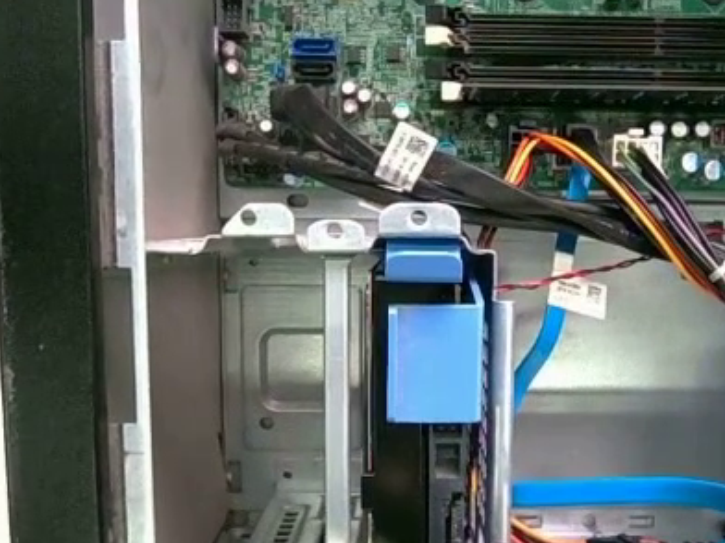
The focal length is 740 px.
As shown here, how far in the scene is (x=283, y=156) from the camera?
0.810ft

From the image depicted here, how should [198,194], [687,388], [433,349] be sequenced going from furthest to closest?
[687,388] → [198,194] → [433,349]

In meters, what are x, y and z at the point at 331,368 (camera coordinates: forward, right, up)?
(0.162, -0.007, -0.022)

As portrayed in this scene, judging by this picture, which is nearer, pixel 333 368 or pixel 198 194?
pixel 333 368

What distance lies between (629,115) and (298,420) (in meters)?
0.185

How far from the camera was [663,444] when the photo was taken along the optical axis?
1.025 feet

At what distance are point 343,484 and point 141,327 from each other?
56 mm

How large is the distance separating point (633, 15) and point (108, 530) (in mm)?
256

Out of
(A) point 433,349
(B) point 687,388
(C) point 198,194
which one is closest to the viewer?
(A) point 433,349

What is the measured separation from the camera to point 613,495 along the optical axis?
0.205 meters

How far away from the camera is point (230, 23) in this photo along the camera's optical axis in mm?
288

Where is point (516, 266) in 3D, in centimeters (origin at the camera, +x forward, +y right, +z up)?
(27.5, 5.9, 0.2)

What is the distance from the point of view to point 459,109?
29.0 centimetres

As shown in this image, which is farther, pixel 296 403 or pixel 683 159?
pixel 296 403

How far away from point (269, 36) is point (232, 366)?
0.445 feet

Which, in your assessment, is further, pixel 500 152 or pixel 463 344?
pixel 500 152

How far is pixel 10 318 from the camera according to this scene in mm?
145

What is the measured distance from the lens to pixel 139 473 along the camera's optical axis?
0.502 ft

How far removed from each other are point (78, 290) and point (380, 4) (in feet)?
0.631

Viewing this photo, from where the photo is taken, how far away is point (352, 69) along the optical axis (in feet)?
0.960

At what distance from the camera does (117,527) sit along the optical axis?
0.496 feet

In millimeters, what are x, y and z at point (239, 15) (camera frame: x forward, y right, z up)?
(287, -46, 97)
